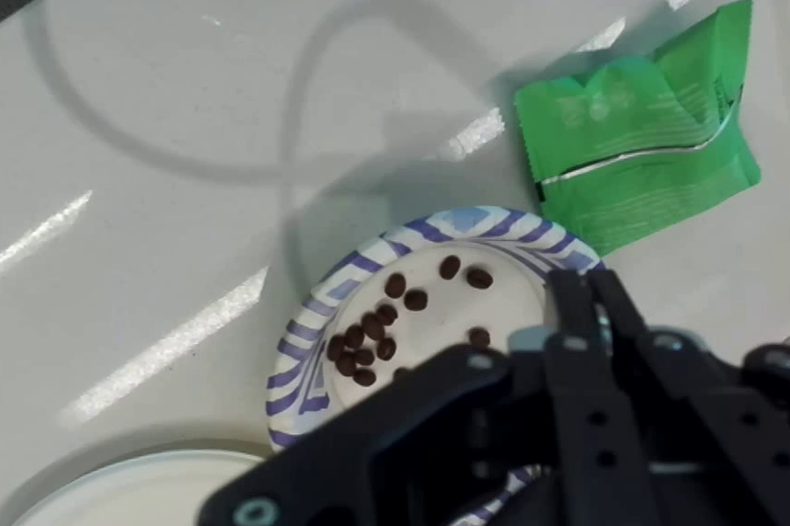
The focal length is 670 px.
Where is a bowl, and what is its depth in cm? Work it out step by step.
Location: (314, 313)
Endpoints: (275, 366), (574, 235)
Size in pixels = sqrt((574 - 275)^2 + (366 - 235)^2) = 326 px
Actual size ≈ 11.8 cm
Depth = focal length * actual size / size in pixels = 670 * 11.8 / 326 = 24.3 cm
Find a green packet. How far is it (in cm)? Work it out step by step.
Location: (644, 131)
Endpoints: (534, 182), (741, 100)
Size in pixels = sqrt((741 - 534)^2 + (182 - 100)^2) = 223 px
Actual size ≈ 8.9 cm
Depth = focal length * actual size / size in pixels = 670 * 8.9 / 223 = 26.7 cm
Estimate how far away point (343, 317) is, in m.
0.277
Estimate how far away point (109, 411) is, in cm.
26.6
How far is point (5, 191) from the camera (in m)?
0.227
